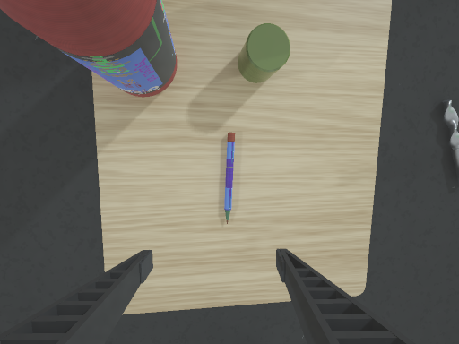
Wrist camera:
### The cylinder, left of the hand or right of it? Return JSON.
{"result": "right"}

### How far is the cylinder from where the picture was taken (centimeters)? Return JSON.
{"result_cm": 19.6}

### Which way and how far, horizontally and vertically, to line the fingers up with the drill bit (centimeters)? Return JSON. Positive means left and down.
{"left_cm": -25.9, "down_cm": -7.6}

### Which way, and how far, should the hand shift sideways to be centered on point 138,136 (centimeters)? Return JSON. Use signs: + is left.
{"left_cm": 8.1}

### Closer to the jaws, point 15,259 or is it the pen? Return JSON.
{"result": "pen"}

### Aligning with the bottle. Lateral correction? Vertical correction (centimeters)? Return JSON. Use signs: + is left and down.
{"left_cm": 4.4, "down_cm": -10.8}

